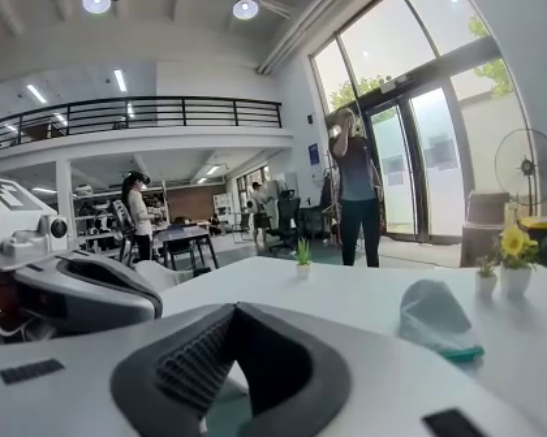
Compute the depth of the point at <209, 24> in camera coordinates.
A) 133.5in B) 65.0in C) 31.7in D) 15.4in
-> A) 133.5in
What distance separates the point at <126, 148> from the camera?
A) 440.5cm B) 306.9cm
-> B) 306.9cm
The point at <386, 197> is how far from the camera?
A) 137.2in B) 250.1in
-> A) 137.2in
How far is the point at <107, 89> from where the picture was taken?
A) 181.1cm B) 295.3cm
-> B) 295.3cm
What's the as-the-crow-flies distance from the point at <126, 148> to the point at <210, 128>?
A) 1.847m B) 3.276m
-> A) 1.847m
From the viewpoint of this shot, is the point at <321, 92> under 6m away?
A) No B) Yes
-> B) Yes
